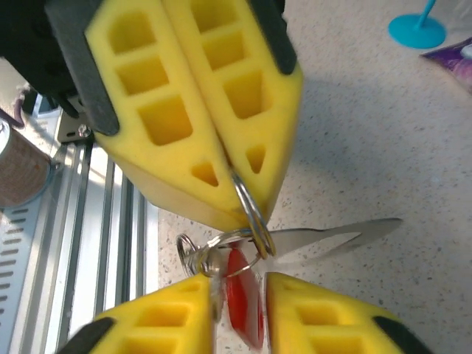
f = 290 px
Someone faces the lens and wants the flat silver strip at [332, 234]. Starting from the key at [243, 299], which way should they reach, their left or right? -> Left
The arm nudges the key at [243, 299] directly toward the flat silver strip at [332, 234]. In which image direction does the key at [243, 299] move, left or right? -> Right
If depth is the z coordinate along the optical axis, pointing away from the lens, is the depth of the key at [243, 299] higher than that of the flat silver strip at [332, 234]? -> No
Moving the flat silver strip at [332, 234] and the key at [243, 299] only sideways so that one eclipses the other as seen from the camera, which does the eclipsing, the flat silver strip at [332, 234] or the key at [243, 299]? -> The key
